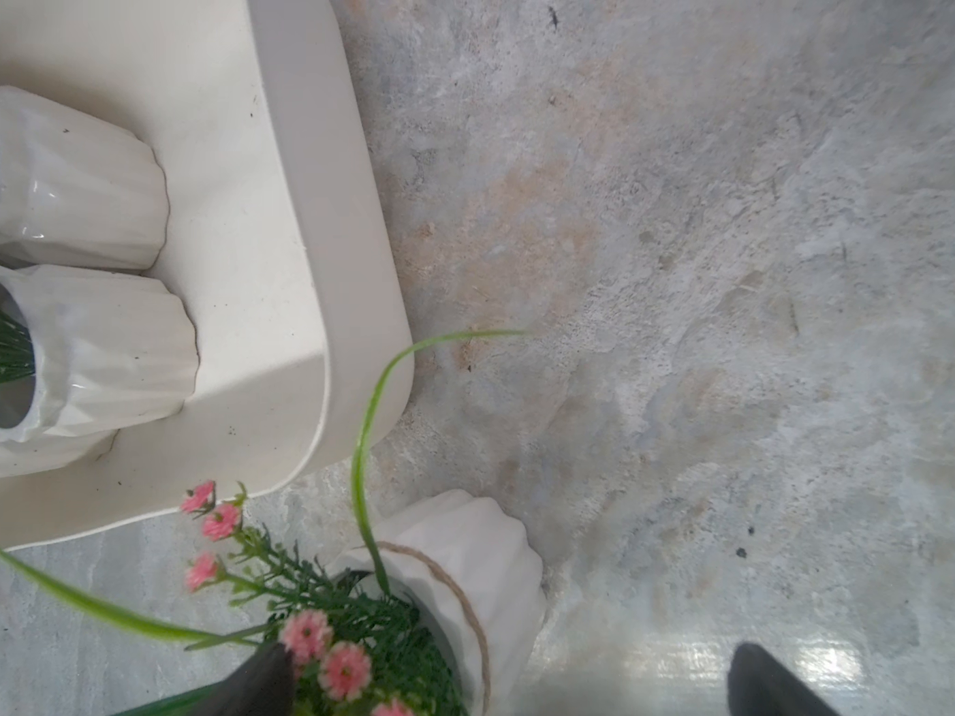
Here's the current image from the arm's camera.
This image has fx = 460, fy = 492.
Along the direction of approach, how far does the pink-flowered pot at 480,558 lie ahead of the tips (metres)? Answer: 0.072 m
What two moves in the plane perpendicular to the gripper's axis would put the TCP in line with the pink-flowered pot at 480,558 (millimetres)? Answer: left 16 mm / down 40 mm
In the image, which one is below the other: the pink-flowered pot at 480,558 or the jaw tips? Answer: the jaw tips
